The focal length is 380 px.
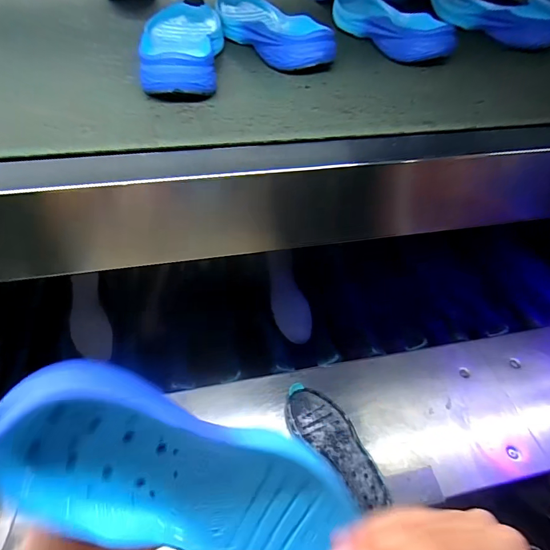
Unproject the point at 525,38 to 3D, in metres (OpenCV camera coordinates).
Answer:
(0.361, -0.340, 0.565)

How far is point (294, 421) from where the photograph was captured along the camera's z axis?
57.0 cm

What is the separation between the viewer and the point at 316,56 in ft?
1.499

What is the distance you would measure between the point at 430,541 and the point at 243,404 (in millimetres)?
464

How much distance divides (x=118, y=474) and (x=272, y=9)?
629mm

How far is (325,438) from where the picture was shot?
1.857 ft

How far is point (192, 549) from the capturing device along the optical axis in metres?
0.229

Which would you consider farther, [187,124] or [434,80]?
[434,80]

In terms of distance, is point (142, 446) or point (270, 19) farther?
point (270, 19)

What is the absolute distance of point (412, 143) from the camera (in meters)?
0.368

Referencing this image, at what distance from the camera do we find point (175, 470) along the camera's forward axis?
0.740 feet

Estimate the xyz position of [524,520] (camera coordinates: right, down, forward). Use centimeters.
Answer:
(55.8, 55.1, 83.6)

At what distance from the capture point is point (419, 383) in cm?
66.2

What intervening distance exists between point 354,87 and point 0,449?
0.485 meters

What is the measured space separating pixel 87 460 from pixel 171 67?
363mm

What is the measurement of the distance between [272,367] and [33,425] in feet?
1.735

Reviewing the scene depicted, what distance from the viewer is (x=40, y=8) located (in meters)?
0.576

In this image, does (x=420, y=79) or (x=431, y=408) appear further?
(x=431, y=408)

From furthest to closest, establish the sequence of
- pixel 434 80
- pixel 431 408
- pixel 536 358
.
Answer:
1. pixel 536 358
2. pixel 431 408
3. pixel 434 80

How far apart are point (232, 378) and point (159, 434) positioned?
472 millimetres

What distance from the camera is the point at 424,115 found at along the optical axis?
421 millimetres

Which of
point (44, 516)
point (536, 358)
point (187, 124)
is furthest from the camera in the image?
point (536, 358)

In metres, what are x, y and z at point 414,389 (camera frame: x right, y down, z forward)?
(0.242, 0.200, 0.650)
